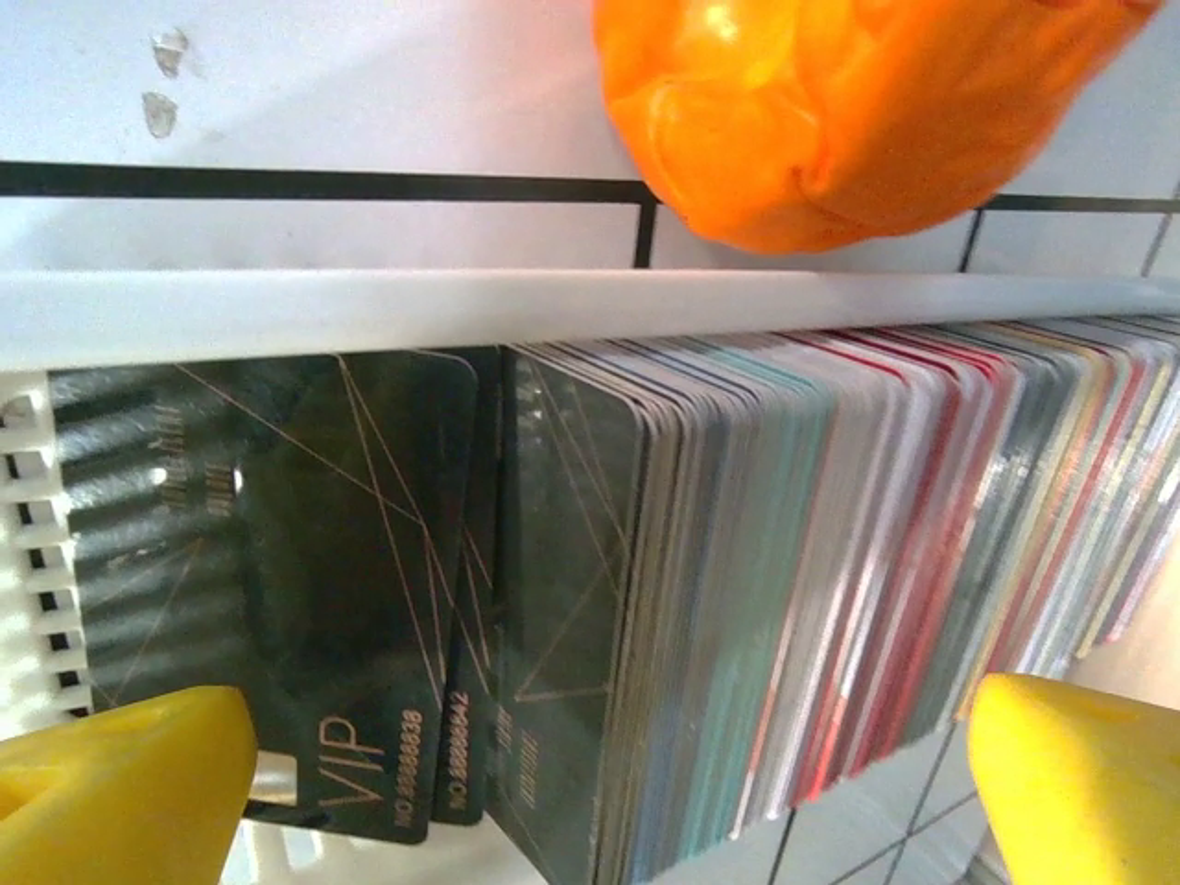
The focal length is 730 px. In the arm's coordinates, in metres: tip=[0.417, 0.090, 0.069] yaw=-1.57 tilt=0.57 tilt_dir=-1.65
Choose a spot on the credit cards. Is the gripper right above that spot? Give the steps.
Credit cards: pixel (793, 572)
Going straight down, the gripper lands at: (605, 719)
Gap right in the picture ≈ 0.029 m
Gap up in the picture ≈ 0.012 m
Picture right, in the arm's axes = (cos(yaw), sin(yaw)) = (cos(-1.57), sin(-1.57)) = (0.001, -1.000)
Picture up, in the arm's axes = (-sin(yaw), cos(yaw)) = (1.000, 0.001)
Move = gap right · picture right + gap up · picture up = 0.029 · (0.001, -1.000) + 0.012 · (1.000, 0.001) = (0.012, -0.029) m
New position = tip + move = (0.417, 0.090) + (0.012, -0.029) = (0.429, 0.061) m
Length of the move = √(0.012² + (-0.029)²) = 0.031 m
Lined up (within 0.02 m)? 0.031 ≥ 0.02, so no
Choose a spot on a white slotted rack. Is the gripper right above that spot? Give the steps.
White slotted rack: pixel (369, 305)
Going straight down, the gripper lands at: (605, 719)
Gap right in the picture ≈ -0.017 m
Gap up in the picture ≈ 0.053 m
Picture right, in the arm's axes = (cos(yaw), sin(yaw)) = (cos(-1.57), sin(-1.57)) = (0.001, -1.000)
Picture up, in the arm's axes = (-sin(yaw), cos(yaw)) = (1.000, 0.001)
Move = gap right · picture right + gap up · picture up = -0.017 · (0.001, -1.000) + 0.053 · (1.000, 0.001) = (0.053, 0.017) m
New position = tip + move = (0.417, 0.090) + (0.053, 0.017) = (0.470, 0.107) m
Length of the move = √(0.053² + 0.017²) = 0.056 m
Lined up (within 0.02 m)? 0.056 ≥ 0.02, so no
